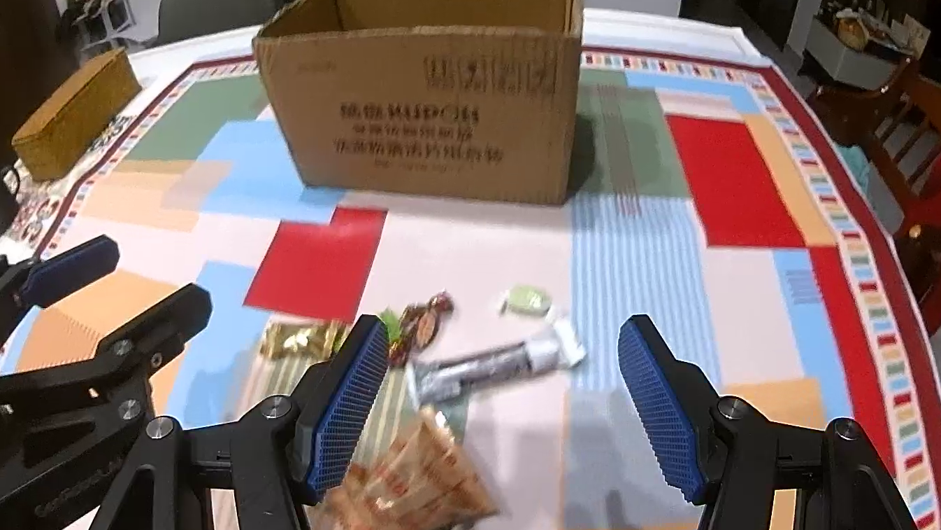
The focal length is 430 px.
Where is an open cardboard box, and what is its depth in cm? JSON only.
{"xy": [427, 115], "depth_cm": 28.3}
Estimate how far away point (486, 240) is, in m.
0.32
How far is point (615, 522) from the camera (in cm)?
17.8
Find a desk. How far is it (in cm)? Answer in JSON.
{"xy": [741, 283], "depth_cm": 28.1}
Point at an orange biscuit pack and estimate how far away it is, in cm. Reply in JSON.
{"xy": [406, 486], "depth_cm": 16.7}
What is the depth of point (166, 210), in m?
0.34
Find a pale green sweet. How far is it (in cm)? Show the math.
Location: (528, 300)
Edges: (504, 298), (551, 304)
Size in the image = sqrt((551 - 504)^2 + (304 - 298)^2) = 47 px
True size: about 3.0 cm
Distance from the camera = focal length * true size / size in the image = 430 * 3.0 / 47 = 27.4 cm
